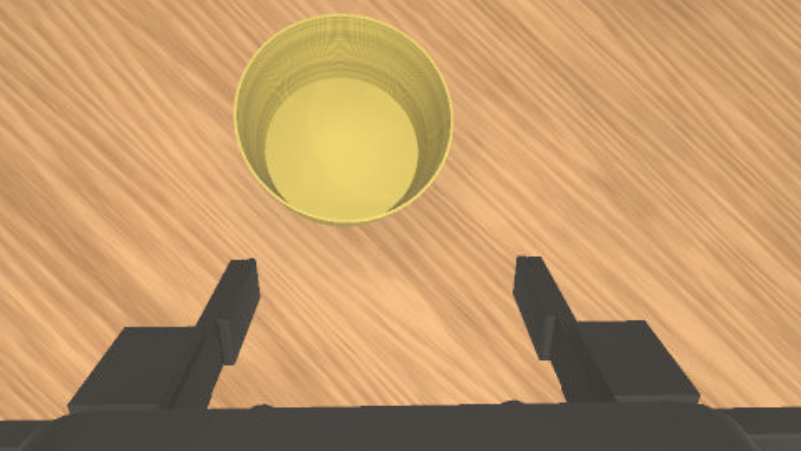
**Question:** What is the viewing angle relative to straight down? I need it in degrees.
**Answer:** 12

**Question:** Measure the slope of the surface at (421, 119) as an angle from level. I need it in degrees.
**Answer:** 82

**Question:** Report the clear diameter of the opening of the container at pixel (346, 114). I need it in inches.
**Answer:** 3.1

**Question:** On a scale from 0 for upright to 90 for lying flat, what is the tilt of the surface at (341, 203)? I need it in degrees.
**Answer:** 90

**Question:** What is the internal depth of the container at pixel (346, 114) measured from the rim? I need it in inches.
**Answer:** 1.7

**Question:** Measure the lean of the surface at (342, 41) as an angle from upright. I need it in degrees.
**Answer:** 7

